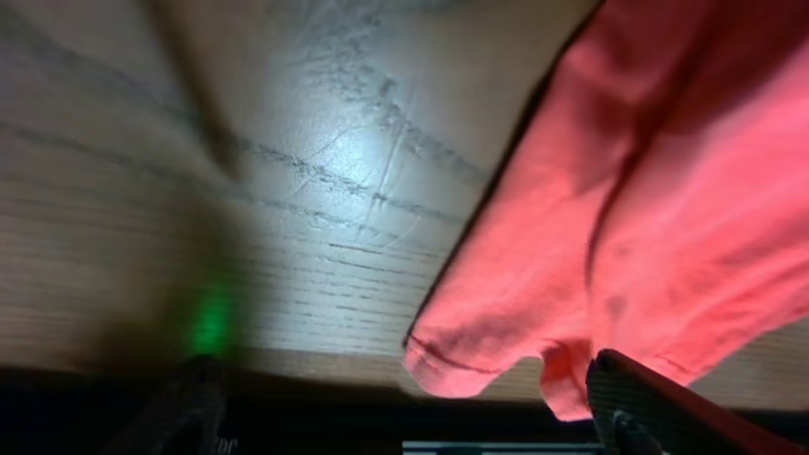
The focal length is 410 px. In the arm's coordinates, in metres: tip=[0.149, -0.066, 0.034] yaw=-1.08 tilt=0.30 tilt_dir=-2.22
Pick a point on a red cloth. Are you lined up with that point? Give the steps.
Red cloth: pixel (638, 258)
Where the gripper would land: (386, 231)
Gap right in the picture ≈ 0.088 m
Gap up in the picture ≈ -0.013 m
Picture right, in the arm's axes = (cos(yaw), sin(yaw)) = (cos(-1.08), sin(-1.08)) = (0.471, -0.882)
Picture up, in the arm's axes = (-sin(yaw), cos(yaw)) = (0.882, 0.471)
Move = gap right · picture right + gap up · picture up = 0.088 · (0.471, -0.882) + (-0.013) · (0.882, 0.471) = (0.030, -0.084) m
Target = tip + move = (0.149, -0.066) + (0.030, -0.084) = (0.179, -0.150) m
Length of the move = √(0.030² + (-0.084)²) = 0.089 m
Lined up (within 0.02 m)? 0.089 ≥ 0.02, so no
